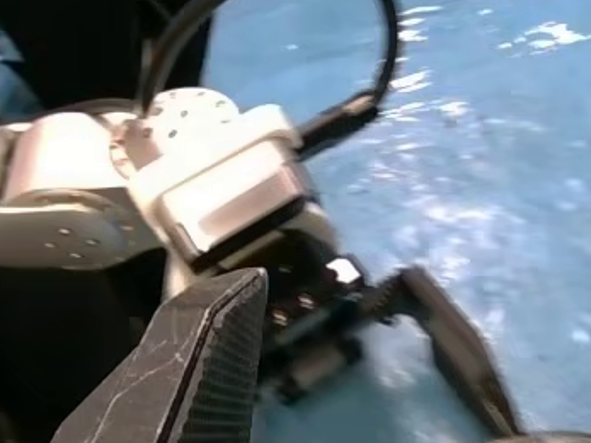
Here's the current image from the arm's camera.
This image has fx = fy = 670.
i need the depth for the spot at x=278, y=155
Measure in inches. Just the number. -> 7.7
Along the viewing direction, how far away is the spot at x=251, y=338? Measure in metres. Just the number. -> 0.094
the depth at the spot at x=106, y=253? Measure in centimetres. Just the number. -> 28.9
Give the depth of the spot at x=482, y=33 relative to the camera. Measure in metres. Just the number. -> 0.456
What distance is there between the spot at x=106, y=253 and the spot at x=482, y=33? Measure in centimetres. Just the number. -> 30.4
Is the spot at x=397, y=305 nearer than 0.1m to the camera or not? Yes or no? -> no
